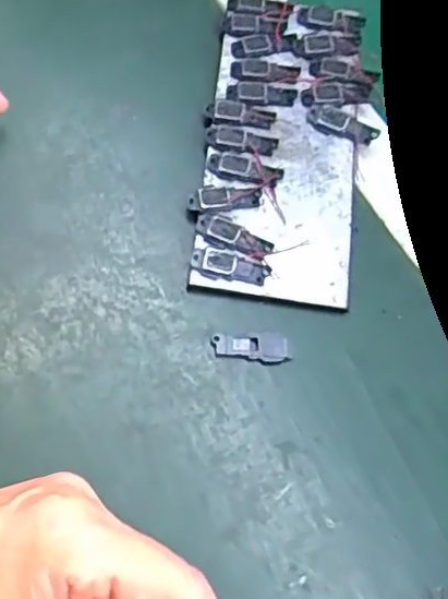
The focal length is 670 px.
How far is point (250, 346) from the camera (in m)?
0.327
